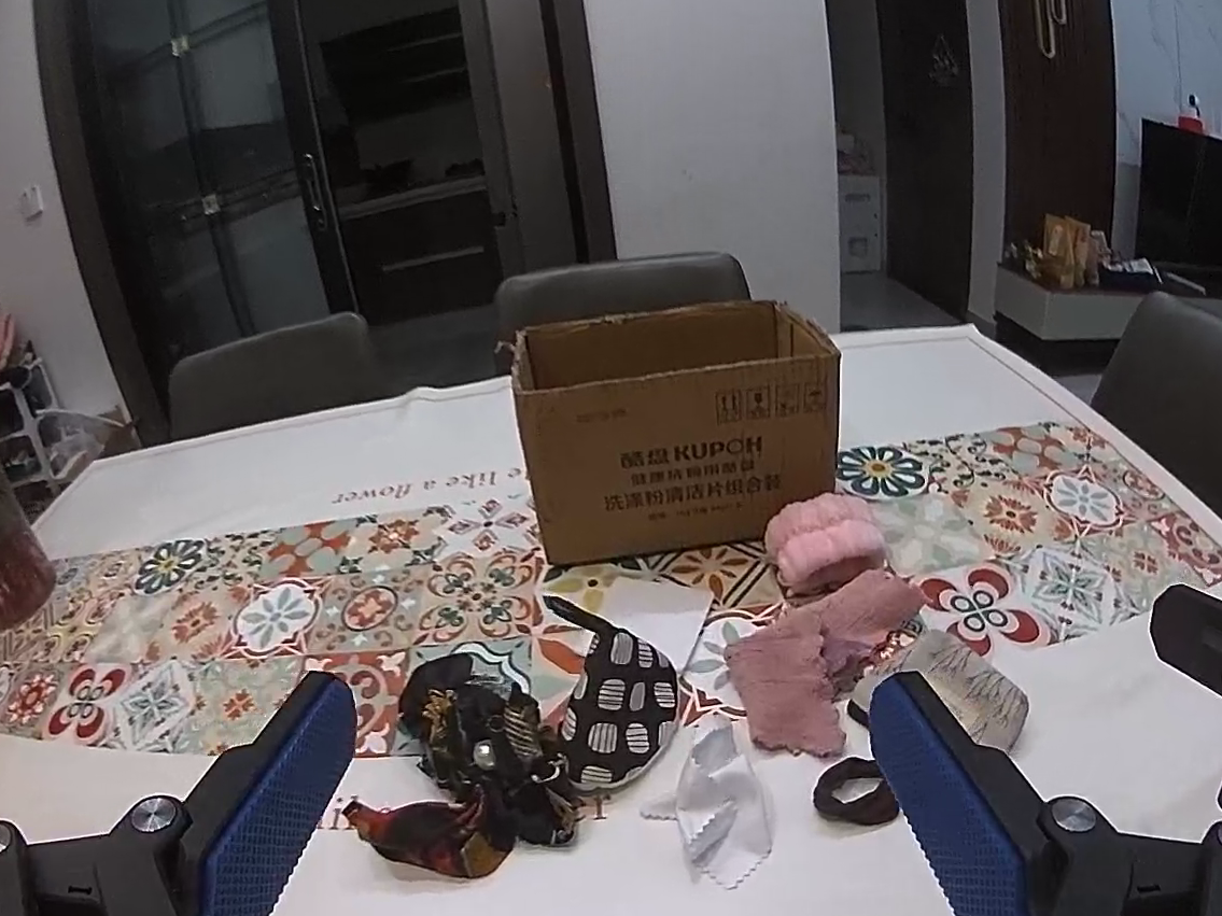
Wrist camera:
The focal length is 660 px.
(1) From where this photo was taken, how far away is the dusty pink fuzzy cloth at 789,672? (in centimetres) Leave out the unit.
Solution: 37.7
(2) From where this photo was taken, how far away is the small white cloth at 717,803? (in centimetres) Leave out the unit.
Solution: 30.6
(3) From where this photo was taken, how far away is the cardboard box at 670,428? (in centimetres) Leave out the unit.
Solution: 45.6
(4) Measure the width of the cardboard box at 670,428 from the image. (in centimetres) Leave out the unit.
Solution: 22.6
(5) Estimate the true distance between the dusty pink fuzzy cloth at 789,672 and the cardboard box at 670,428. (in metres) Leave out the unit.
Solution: 0.183
